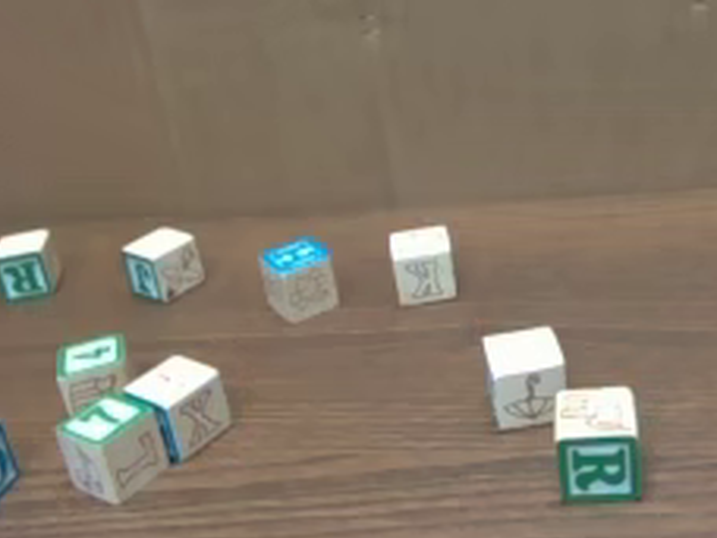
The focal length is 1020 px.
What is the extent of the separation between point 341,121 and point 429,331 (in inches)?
7.60

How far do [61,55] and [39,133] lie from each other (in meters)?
0.063

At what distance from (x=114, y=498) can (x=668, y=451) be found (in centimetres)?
22.4

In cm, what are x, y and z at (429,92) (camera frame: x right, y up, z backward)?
(4.5, 10.9, -62.4)

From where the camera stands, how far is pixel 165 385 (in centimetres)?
45.0

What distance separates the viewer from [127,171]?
2.332ft

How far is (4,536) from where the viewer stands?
1.398ft

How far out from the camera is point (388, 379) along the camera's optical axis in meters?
0.476

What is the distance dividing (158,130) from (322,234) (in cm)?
13.9

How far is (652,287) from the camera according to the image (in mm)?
508

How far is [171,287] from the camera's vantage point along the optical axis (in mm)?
587

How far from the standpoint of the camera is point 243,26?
63.6 centimetres

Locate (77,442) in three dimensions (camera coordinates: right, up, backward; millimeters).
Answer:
(-112, -69, -427)

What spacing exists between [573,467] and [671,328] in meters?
0.127

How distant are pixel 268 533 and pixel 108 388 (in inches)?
4.71

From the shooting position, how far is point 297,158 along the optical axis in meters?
0.669

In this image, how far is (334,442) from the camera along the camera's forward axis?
0.441 metres

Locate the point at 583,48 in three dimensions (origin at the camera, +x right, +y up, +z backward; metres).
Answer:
(0.133, 0.129, -0.586)
